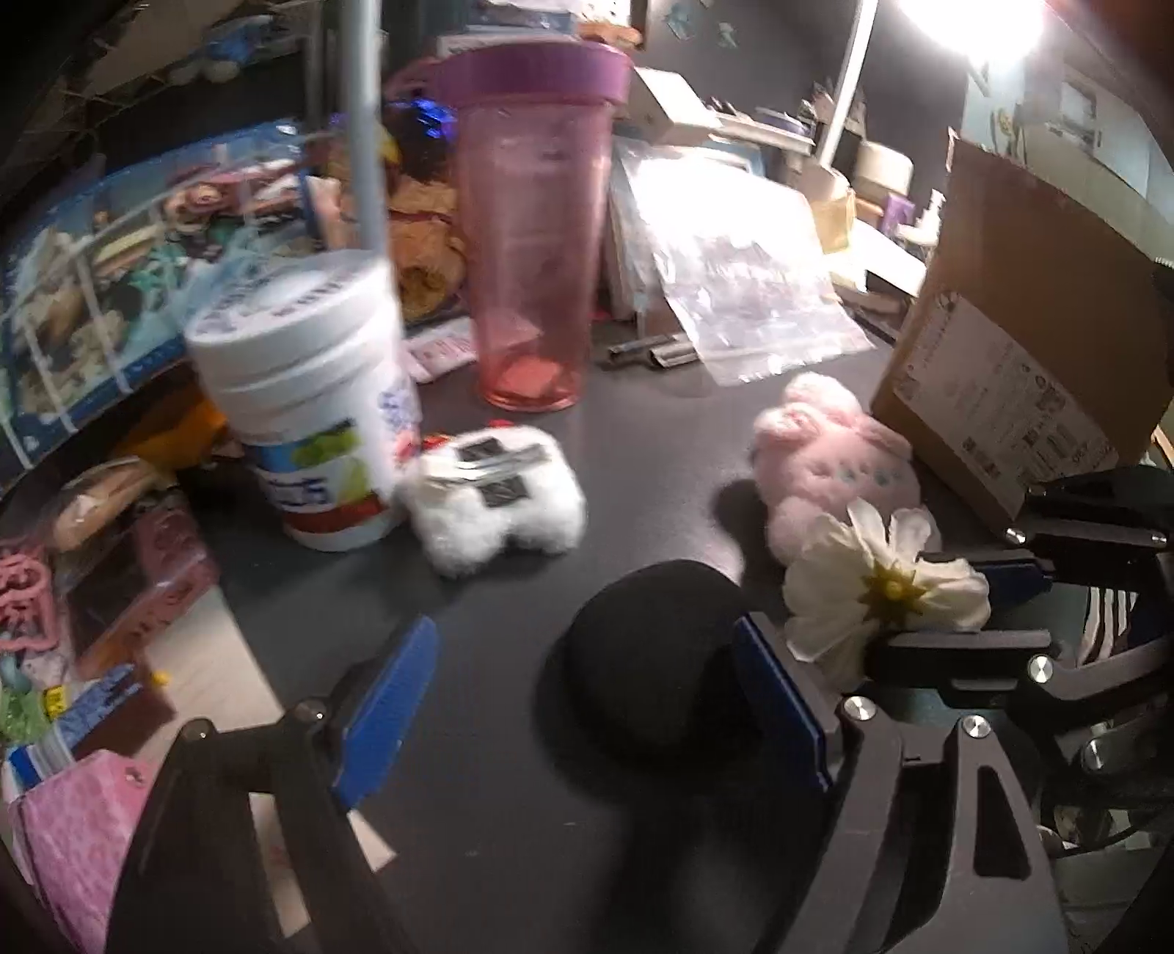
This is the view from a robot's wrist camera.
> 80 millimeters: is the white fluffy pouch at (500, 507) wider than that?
no
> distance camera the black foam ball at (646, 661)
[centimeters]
That's 12.2 centimeters.
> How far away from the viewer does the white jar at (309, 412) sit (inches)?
4.3 inches, roughly.
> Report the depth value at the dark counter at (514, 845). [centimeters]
I'd say 9.3 centimeters.
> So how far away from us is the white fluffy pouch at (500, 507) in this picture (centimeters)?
Its depth is about 14.6 centimeters.
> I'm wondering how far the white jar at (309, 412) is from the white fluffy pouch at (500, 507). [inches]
About 2.7 inches apart.
